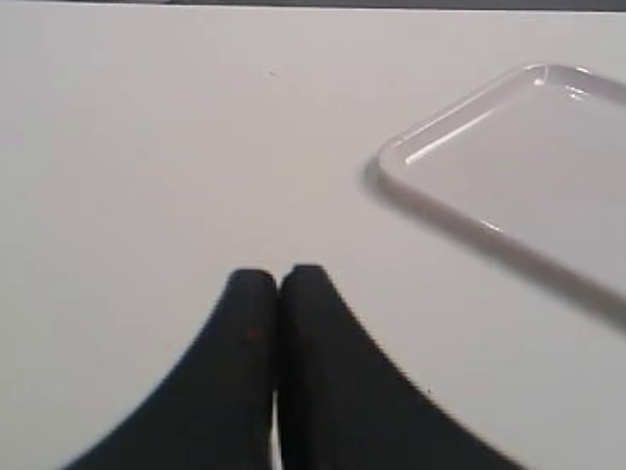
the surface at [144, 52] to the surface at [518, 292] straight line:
0.35 metres
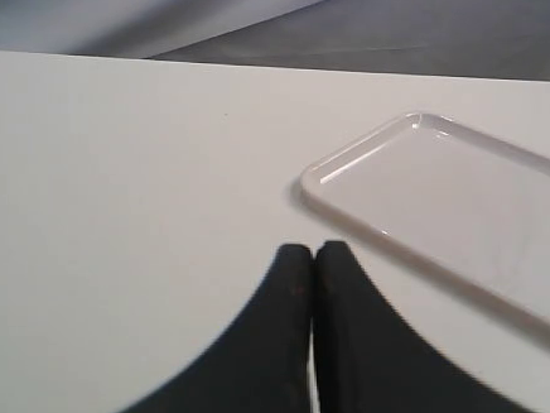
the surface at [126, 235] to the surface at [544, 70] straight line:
1.05 metres
